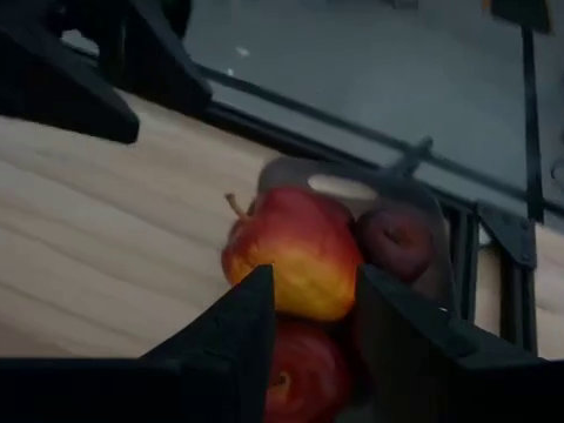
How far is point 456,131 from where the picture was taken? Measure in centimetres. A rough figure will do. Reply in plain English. The distance from the camera to point 456,131 is 176 cm.
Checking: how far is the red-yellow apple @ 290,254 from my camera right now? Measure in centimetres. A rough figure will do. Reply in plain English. From where the picture was taken, the red-yellow apple @ 290,254 is about 21 cm away.
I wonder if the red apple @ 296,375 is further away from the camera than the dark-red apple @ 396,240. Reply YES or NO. NO
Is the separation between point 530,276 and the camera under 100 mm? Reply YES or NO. NO
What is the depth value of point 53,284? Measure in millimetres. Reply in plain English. Point 53,284 sits 291 mm from the camera.
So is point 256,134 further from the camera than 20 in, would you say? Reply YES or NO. NO
